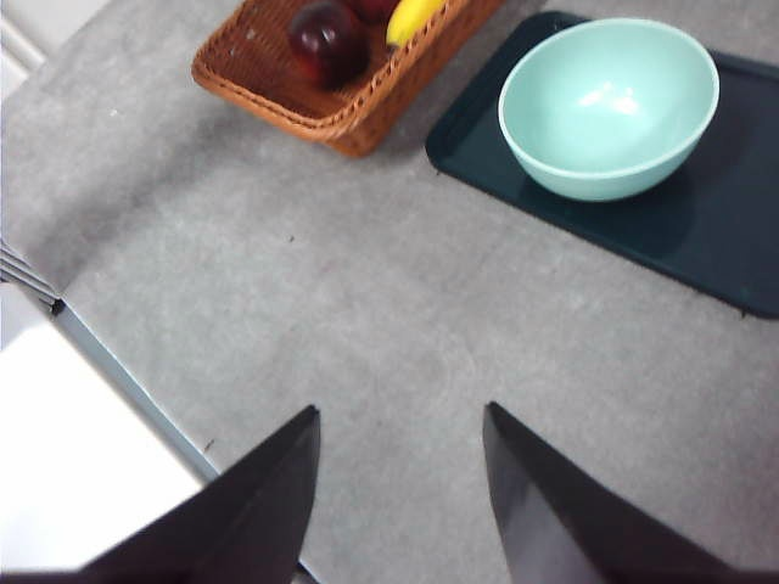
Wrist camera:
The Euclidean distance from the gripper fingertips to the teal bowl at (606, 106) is 33.0 centimetres.
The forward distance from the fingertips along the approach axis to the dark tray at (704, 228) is 21.1 centimetres.
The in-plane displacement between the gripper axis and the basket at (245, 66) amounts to 13.6 centimetres to the left and 8.1 centimetres up.
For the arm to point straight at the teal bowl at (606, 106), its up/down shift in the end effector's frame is 5.3 centimetres up.
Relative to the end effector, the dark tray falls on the right.
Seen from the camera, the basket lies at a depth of 48.6 centimetres.
